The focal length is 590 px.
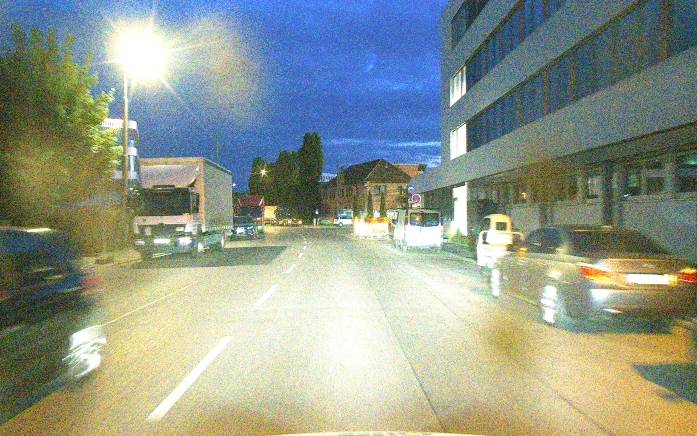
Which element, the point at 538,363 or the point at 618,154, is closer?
the point at 538,363

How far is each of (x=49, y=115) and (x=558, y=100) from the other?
20.1m

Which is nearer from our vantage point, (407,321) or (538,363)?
(538,363)

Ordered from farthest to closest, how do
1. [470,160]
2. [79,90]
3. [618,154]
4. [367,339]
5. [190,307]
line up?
[470,160] > [79,90] > [618,154] > [190,307] > [367,339]

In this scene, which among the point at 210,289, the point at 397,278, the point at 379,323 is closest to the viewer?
the point at 379,323

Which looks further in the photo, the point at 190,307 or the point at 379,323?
the point at 190,307

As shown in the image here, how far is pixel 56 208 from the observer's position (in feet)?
82.5

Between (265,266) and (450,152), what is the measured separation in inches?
915

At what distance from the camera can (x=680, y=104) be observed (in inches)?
542

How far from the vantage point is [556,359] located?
6588mm

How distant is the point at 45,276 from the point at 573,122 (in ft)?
59.6

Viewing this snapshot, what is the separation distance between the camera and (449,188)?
135 feet

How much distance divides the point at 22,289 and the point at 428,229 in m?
23.4

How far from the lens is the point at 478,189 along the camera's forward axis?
35.2 meters

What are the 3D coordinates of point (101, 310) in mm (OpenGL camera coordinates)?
(-2457, -886, -5690)

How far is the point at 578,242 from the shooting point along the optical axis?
8389mm

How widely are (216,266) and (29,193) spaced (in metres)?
6.96

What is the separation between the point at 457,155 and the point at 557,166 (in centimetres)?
1676

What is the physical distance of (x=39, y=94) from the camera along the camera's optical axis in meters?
23.9

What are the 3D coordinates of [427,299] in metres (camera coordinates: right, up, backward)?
(1.44, -1.58, -11.48)

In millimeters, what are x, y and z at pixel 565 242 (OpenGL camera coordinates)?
(3176, -401, -8806)

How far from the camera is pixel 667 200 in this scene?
1595 cm

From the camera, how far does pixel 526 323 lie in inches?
353
